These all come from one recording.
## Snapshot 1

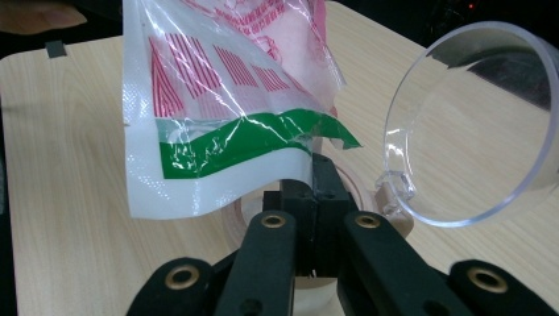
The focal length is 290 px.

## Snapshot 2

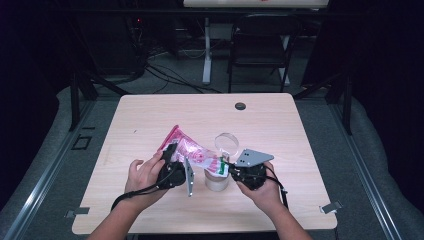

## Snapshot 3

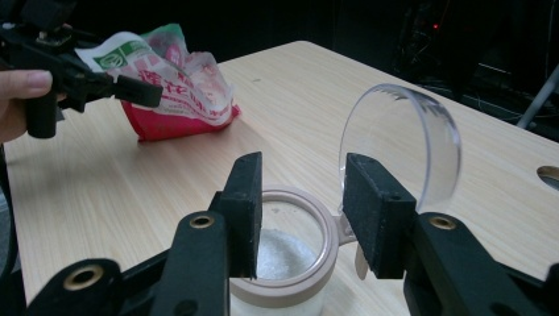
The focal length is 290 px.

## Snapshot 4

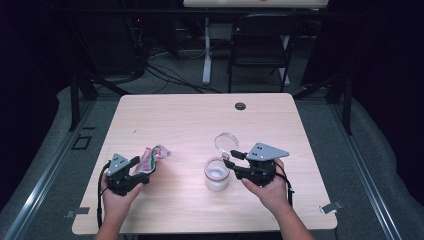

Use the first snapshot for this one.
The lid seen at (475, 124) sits 0.13 m from the camera.
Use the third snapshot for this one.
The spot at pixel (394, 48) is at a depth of 1.51 m.
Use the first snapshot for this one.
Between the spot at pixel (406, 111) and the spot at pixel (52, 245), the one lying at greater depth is the spot at pixel (52, 245).
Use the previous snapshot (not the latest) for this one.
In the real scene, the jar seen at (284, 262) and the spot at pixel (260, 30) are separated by 1.49 m, point to point.
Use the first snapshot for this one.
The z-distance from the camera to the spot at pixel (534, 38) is 0.09 m.
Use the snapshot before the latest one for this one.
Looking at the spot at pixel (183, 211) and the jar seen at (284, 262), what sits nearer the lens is the jar seen at (284, 262).
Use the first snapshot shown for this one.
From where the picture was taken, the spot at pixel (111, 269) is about 0.21 m away.
